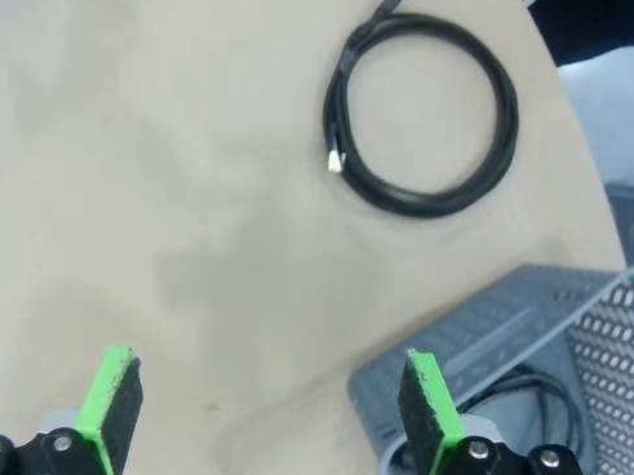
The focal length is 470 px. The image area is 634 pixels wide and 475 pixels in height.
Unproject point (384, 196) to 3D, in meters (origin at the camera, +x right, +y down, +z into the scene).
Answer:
(0.050, -0.030, 0.344)

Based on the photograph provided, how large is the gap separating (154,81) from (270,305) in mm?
189

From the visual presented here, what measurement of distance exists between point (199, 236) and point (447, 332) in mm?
198

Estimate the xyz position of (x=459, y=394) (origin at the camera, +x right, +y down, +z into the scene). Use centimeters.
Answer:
(8.1, 8.9, 24.8)

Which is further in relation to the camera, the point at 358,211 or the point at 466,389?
the point at 358,211

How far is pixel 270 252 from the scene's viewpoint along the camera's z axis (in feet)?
1.137

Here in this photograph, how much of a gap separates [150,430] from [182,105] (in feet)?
0.841

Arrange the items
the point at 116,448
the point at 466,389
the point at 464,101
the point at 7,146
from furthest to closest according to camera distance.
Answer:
the point at 464,101, the point at 7,146, the point at 466,389, the point at 116,448

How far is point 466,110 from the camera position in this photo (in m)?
0.364

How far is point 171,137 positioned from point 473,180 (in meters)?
0.234

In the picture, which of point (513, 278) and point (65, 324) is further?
point (513, 278)

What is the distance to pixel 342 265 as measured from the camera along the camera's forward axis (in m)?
0.357

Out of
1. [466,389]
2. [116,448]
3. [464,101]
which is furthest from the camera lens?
[464,101]

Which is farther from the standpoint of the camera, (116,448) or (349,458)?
(349,458)

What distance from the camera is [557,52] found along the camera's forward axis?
2.356 ft

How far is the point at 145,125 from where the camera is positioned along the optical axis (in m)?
0.323

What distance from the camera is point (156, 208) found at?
0.330m

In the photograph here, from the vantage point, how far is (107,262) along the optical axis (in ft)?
1.070

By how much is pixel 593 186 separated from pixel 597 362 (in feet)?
0.539

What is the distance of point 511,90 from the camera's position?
35.9 centimetres

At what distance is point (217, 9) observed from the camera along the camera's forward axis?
1.064 feet

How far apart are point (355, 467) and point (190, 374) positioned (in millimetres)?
164

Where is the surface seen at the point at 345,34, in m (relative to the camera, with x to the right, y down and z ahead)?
(0.022, -0.159, 0.343)
